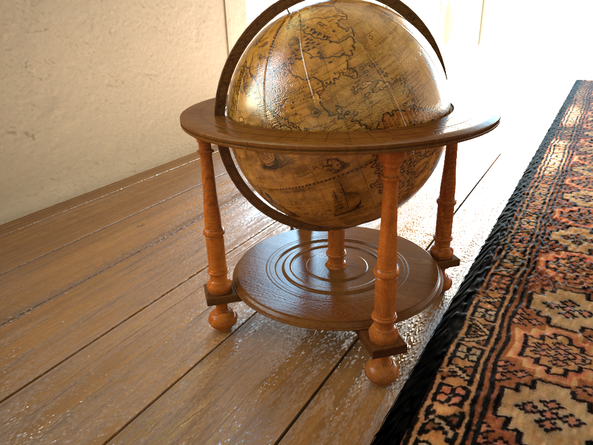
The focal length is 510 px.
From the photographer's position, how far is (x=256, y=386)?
2.03 meters

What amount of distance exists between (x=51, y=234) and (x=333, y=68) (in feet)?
8.37

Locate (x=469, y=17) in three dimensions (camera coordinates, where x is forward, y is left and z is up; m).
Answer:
(15.20, -5.12, 6.38)

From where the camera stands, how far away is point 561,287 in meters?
2.59

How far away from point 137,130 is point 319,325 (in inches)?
127

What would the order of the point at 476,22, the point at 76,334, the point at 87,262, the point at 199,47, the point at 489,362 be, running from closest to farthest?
the point at 489,362, the point at 76,334, the point at 87,262, the point at 199,47, the point at 476,22

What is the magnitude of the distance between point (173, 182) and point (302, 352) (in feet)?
8.58

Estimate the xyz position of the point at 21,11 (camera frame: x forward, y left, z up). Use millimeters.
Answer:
(3488, 1871, 1504)

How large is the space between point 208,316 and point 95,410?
706 mm

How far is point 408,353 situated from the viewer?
219 centimetres

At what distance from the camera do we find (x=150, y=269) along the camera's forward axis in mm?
2957

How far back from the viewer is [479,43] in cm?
1570

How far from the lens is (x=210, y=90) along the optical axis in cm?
531

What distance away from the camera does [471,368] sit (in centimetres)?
205

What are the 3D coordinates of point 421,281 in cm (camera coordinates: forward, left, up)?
(227, -55, -21)

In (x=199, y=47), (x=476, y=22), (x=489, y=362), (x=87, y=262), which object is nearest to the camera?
(x=489, y=362)

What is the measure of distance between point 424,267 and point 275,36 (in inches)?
48.0

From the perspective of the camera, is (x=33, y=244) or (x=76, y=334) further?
(x=33, y=244)

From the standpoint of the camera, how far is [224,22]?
5.31 meters

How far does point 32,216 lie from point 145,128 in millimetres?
1324

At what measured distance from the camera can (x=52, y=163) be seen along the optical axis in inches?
154

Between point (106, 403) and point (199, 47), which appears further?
point (199, 47)

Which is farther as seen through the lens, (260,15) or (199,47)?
(199,47)
